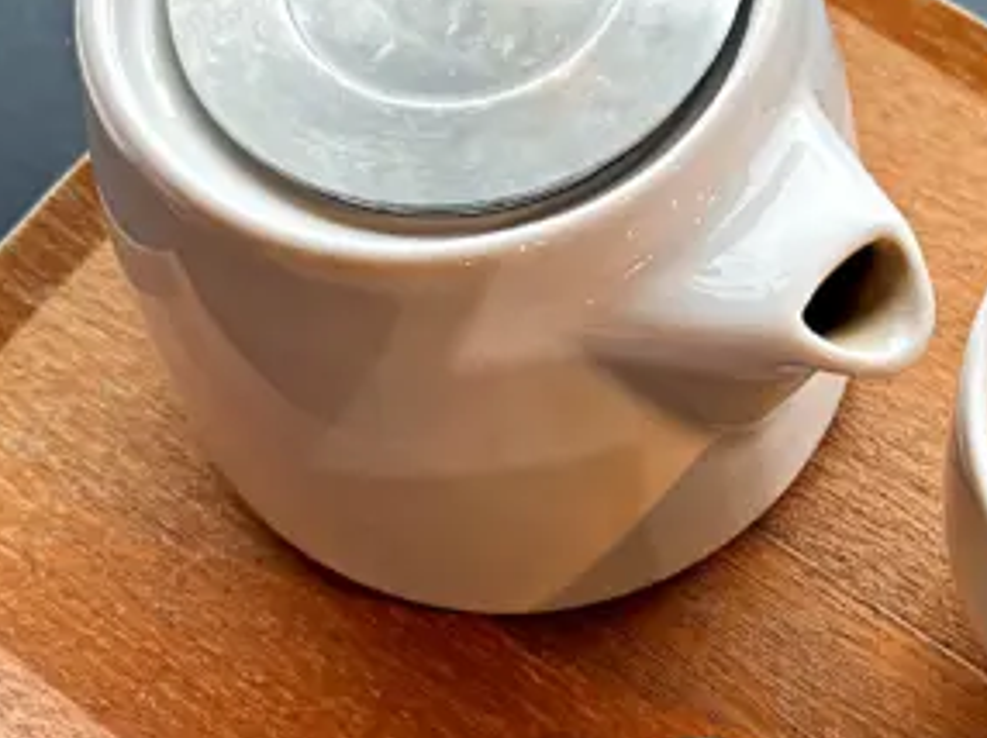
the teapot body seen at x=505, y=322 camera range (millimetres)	416
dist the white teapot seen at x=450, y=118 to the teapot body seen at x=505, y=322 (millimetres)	26
